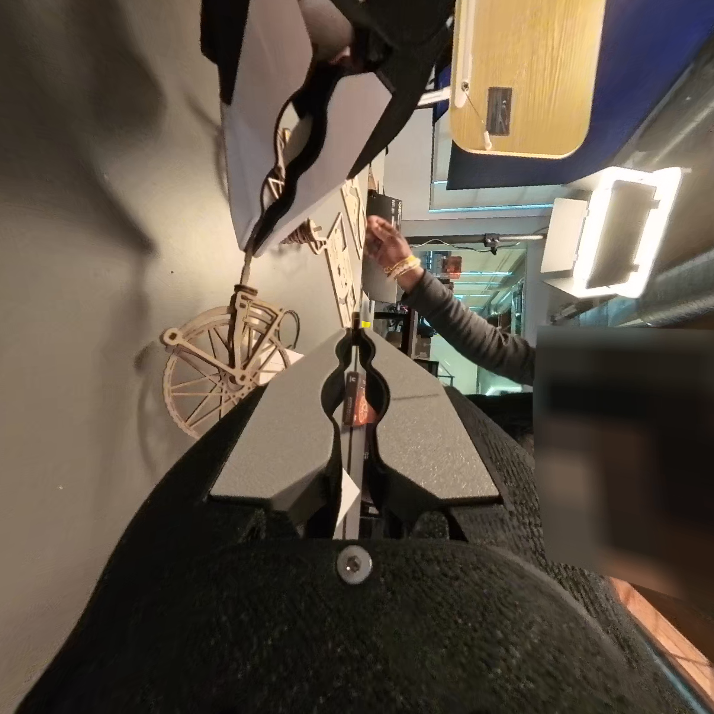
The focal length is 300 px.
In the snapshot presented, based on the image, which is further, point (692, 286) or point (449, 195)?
point (449, 195)

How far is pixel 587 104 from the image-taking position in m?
0.493

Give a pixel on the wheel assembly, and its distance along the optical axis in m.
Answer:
[224, 367], 0.149 m

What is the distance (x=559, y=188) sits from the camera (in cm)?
435.2

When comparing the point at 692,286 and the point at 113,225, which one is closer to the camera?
the point at 113,225

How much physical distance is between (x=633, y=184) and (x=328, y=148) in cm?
61.4

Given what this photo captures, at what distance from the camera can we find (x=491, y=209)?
4.906 m

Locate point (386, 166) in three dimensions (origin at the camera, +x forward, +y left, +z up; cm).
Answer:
(416.9, -41.7, 264.7)

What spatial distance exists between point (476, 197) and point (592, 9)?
487.9cm

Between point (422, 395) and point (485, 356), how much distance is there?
2.030 ft

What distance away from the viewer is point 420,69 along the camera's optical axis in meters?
0.134

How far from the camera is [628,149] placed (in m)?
2.752

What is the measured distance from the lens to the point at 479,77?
0.477 meters

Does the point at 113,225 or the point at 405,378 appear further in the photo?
the point at 113,225

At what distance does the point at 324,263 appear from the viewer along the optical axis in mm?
375

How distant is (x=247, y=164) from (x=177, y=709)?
0.531 feet

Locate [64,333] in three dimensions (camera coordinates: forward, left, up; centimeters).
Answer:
(10.9, 10.6, 0.9)

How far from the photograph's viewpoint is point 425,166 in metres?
4.123
